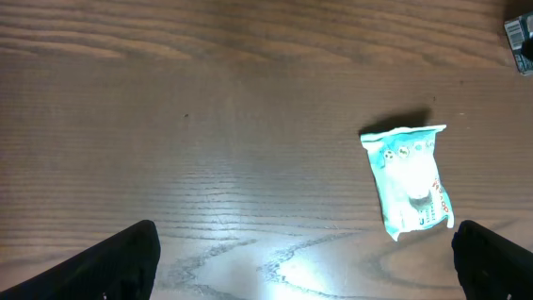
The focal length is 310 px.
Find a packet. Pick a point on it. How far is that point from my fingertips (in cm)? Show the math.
Where the fingertips would meet: pixel (300, 239), depth ≈ 9.5 cm
Packet: pixel (412, 195), depth ≈ 32.0 cm
Forward = object depth - fingertip depth = 32.0 - 9.5 = 22.5 cm
Right of the fingertips ≈ 11.5 cm
Down from the fingertips ≈ 3.4 cm
Total distance = sqrt(forward^2 + right^2 + down^2) = sqrt(22.5^2 + 11.5^2 + 3.4^2) = 25.5 cm
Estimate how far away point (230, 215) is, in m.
0.31
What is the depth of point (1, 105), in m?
0.27
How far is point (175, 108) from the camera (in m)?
0.30
